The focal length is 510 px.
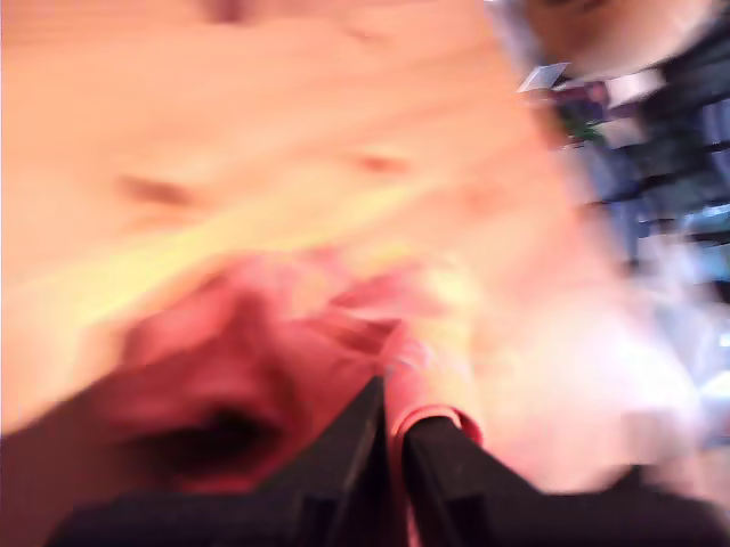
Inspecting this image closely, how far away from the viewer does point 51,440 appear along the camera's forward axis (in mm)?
204

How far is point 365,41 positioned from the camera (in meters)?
0.381

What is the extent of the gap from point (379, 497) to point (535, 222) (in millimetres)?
416

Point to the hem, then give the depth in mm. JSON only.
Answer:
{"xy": [416, 393], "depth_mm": 112}

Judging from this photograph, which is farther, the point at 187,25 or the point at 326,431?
the point at 187,25

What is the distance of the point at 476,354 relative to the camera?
0.387 meters

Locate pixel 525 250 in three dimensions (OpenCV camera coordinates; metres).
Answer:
(0.132, -0.030, 0.463)

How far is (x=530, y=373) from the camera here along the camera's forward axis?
1.401 ft

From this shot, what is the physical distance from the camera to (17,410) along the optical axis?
19.9 cm

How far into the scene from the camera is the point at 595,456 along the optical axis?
1.520 feet

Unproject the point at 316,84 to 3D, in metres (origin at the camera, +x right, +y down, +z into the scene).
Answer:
(-0.040, -0.131, 0.339)

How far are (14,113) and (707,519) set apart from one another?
0.270 meters

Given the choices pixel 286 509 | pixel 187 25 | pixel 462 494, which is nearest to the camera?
pixel 286 509

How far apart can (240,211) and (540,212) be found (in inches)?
12.45

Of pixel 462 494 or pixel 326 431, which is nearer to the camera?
pixel 462 494

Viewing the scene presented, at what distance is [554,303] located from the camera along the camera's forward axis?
476mm

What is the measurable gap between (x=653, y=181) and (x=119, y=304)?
2.730 m

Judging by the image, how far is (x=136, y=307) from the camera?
9.26 inches
